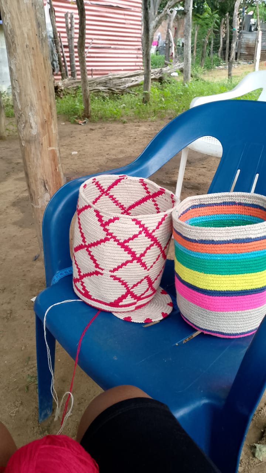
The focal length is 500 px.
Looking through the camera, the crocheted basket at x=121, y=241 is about 1003 mm away.
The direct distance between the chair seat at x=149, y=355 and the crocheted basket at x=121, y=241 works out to 231 mm.
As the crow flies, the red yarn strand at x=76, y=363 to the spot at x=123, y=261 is 225 mm.
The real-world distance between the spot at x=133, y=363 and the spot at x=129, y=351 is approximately 30 mm.
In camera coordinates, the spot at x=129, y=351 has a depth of 966 mm.
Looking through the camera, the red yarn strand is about 993 mm away.
